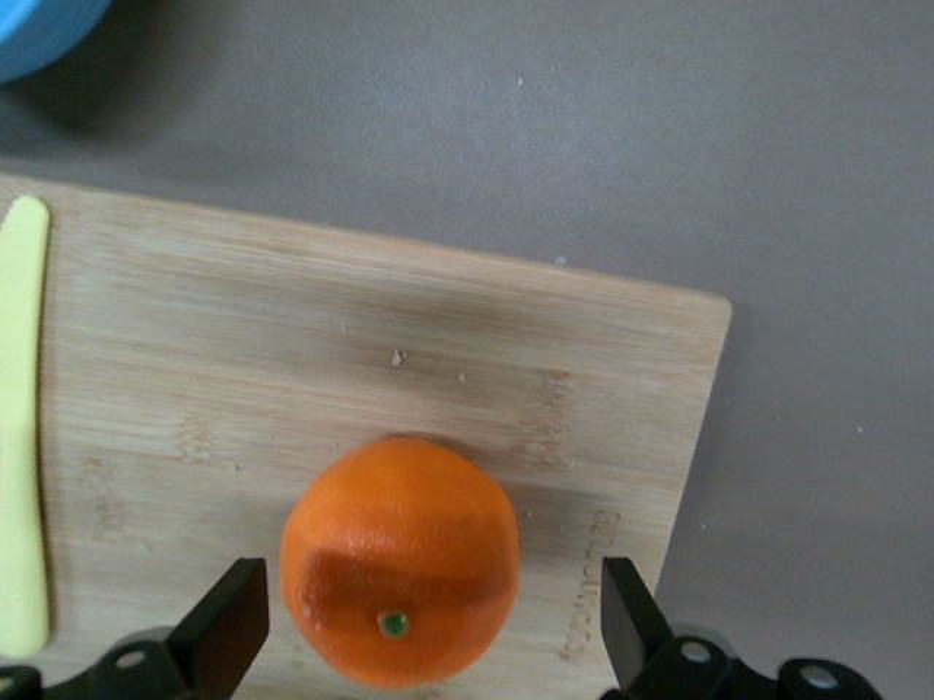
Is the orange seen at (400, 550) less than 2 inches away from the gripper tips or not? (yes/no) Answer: Yes.
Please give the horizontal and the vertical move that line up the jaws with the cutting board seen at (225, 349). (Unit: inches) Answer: Left by 3.0 inches, up by 2.4 inches.
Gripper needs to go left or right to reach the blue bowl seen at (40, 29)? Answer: Left.
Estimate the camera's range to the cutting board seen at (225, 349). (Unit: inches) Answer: 7.7 inches.
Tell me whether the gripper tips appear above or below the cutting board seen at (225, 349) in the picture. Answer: Below.
